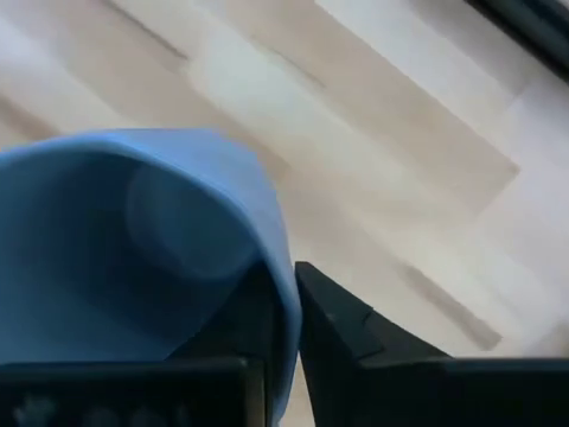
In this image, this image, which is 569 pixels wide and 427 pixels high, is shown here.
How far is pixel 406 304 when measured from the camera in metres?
0.265

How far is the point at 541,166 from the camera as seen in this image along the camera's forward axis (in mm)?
248

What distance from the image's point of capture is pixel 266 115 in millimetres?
248

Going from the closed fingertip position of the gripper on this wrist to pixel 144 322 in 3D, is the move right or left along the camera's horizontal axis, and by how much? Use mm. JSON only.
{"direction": "left", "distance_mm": 53}

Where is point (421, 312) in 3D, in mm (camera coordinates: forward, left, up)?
(265, -91, -66)

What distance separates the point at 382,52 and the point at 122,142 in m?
0.207

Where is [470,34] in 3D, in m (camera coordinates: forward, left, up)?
(0.237, -0.110, 0.106)

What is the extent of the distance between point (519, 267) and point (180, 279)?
0.217 m

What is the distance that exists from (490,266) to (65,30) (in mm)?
319

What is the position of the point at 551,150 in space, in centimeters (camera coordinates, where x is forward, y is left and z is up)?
(24.6, -16.2, 3.9)

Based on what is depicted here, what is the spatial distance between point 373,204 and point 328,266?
0.050m

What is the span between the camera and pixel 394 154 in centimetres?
25.0

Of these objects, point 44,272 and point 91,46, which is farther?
point 91,46

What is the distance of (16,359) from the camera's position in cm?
9.7

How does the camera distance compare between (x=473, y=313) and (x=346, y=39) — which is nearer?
(x=346, y=39)

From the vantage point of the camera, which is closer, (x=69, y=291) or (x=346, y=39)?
(x=69, y=291)

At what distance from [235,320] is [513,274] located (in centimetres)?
24.5

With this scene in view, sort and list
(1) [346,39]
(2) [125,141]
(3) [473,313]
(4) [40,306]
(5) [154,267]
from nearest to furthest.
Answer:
(2) [125,141]
(4) [40,306]
(5) [154,267]
(1) [346,39]
(3) [473,313]

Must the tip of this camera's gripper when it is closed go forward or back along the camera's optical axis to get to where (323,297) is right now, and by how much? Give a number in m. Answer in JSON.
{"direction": "back", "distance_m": 0.027}

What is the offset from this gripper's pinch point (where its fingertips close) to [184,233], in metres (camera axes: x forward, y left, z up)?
(0.056, 0.046, 0.010)

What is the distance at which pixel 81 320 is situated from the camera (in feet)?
0.390

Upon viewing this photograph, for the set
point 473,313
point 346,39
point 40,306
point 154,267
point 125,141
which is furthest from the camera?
point 473,313

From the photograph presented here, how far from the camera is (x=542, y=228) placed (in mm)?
254

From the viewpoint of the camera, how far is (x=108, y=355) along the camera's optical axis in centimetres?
11.8

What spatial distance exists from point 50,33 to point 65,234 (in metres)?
0.198

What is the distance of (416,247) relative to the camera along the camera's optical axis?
258 millimetres

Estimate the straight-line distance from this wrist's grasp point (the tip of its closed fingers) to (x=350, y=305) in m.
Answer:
0.033
